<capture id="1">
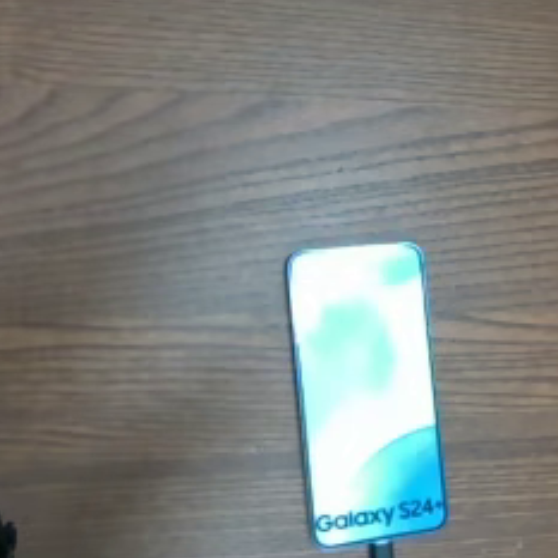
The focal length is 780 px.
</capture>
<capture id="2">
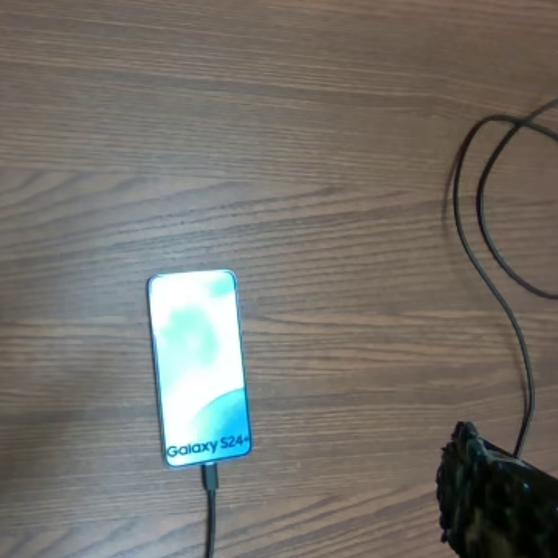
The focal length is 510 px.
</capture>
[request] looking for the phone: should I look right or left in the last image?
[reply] left
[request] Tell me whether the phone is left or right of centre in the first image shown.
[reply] right
